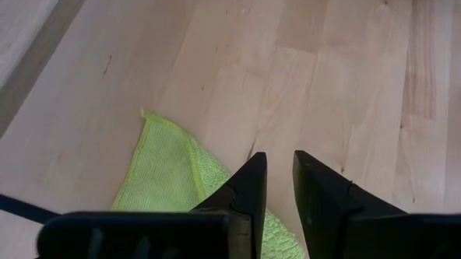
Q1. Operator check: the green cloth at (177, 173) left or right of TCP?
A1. Left.

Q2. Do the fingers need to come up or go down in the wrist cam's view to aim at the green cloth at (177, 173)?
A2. Down.

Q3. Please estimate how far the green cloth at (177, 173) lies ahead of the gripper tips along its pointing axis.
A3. 0.099 meters.

